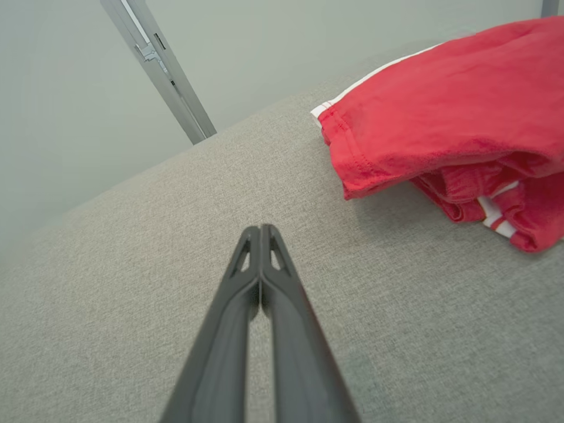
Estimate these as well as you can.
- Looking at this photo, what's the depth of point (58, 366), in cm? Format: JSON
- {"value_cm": 20.6}
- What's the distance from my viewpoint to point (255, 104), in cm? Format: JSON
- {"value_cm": 74.2}
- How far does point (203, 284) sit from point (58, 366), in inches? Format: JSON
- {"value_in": 5.3}
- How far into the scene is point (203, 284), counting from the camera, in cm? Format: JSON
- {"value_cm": 21.6}
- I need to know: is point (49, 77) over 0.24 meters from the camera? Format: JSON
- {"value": true}
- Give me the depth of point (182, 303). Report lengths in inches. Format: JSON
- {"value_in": 8.3}
